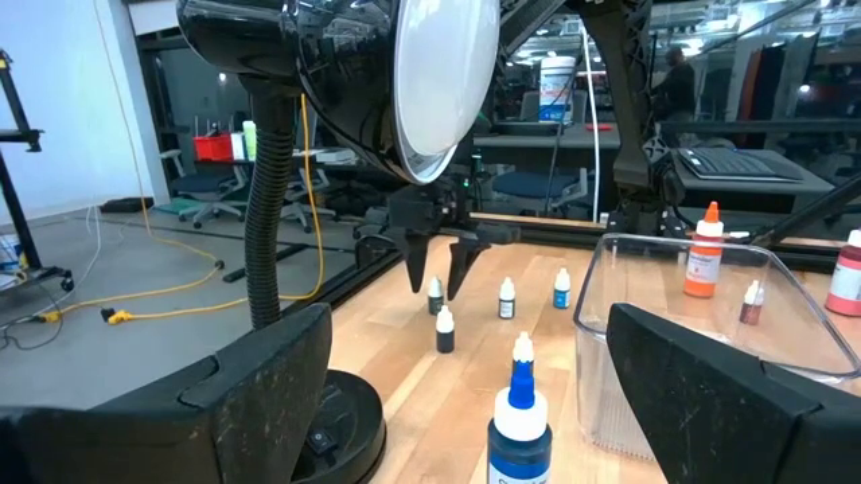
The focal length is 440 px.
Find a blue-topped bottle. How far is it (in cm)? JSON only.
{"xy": [518, 429], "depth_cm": 21.5}
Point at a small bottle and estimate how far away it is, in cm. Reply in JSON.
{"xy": [704, 257], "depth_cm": 44.4}
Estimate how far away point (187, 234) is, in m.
2.695
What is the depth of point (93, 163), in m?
3.156
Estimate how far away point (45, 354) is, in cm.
143.6
